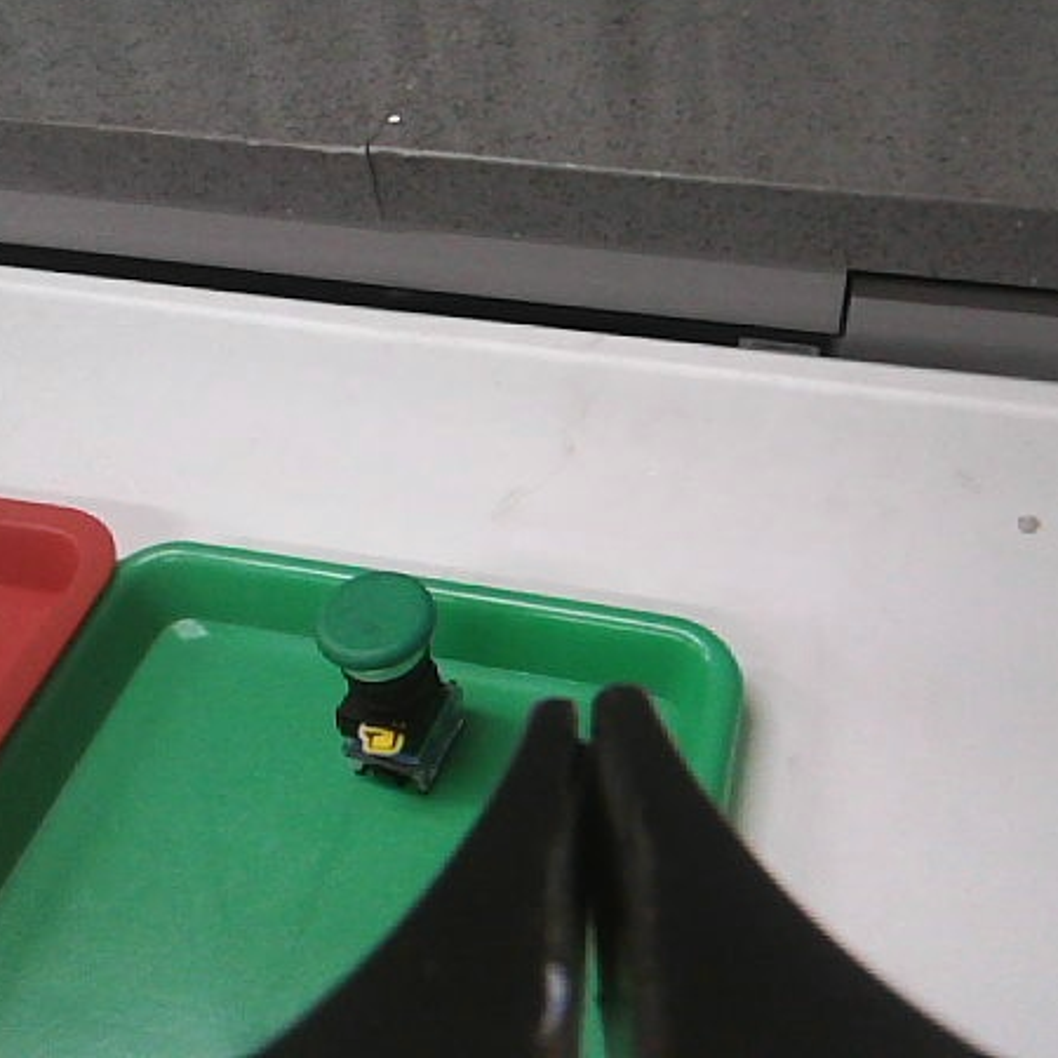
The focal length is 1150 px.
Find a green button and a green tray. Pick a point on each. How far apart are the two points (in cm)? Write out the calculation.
Green button: pixel (375, 633), depth ≈ 36.4 cm
Green tray: pixel (170, 859), depth ≈ 39.7 cm
Offset across the image ≈ 11.1 cm
Depth offset = 39.7 - 36.4 = 3.3 cm
Total distance = √(offset across the image² + depth offset²) = √(11.1² + 3.3²) = 11.6 cm
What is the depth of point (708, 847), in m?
0.08
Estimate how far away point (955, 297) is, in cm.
53.7
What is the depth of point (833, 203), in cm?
49.8
